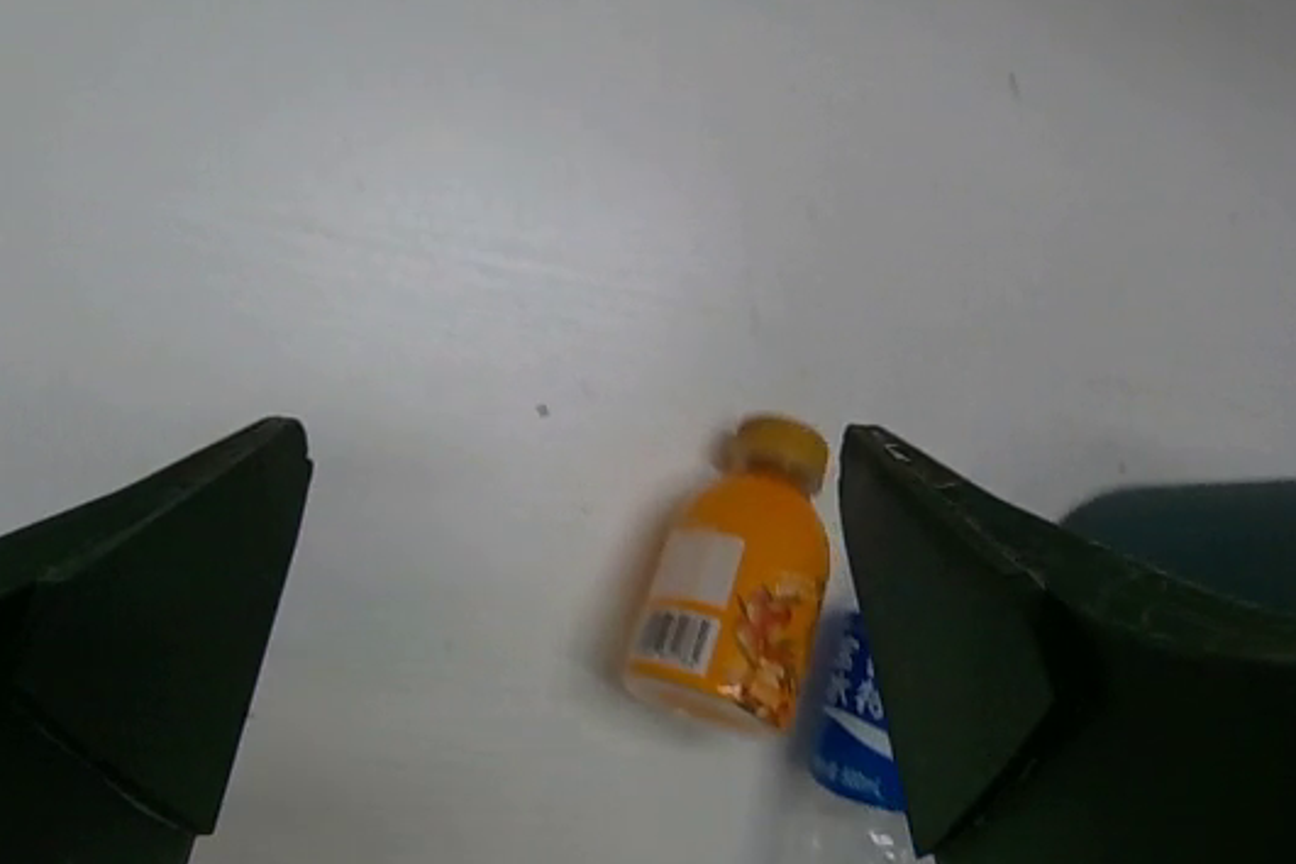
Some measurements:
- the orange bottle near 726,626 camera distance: 13.3 in
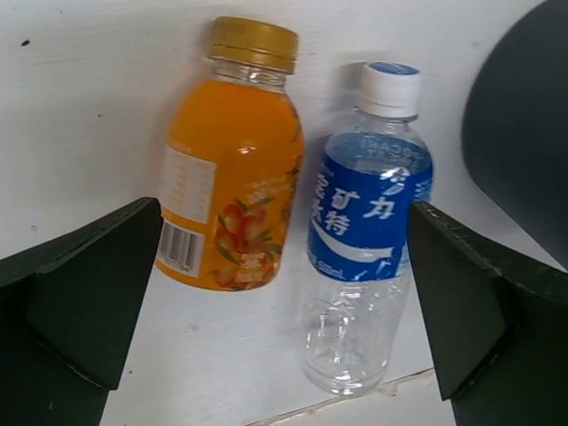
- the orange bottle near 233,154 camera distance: 7.0 in
